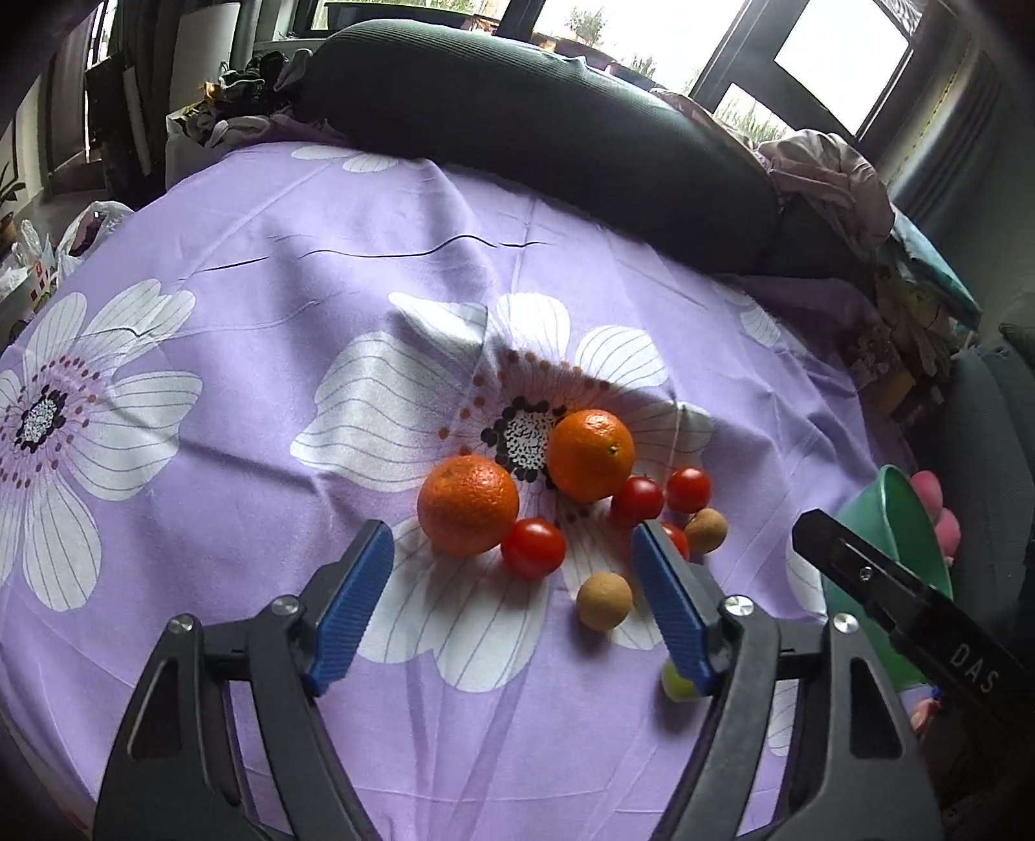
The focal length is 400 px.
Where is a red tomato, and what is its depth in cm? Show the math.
Pixel: (533, 550)
Opposite edges: (517, 574), (551, 523)
Span in pixels = √((551 − 517)² + (574 − 523)²) = 61 px
Actual span ≈ 2.6 cm
Depth = focal length × actual span / span in pixels = 400 × 2.6 / 61 = 17.0 cm
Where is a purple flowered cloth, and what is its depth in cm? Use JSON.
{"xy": [257, 372], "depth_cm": 17.5}
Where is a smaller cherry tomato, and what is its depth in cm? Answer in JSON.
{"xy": [641, 497], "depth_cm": 19.5}
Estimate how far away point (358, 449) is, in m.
0.151
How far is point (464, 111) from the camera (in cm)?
39.2
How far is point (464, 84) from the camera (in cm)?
37.1
